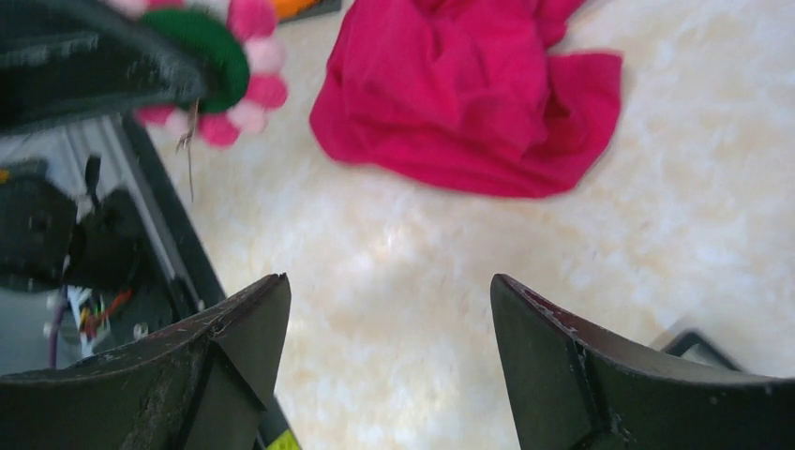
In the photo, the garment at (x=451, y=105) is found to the right of the gripper.
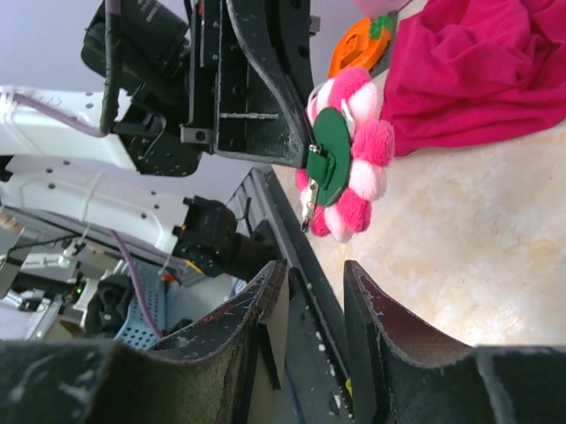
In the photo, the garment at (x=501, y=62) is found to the right of the gripper.
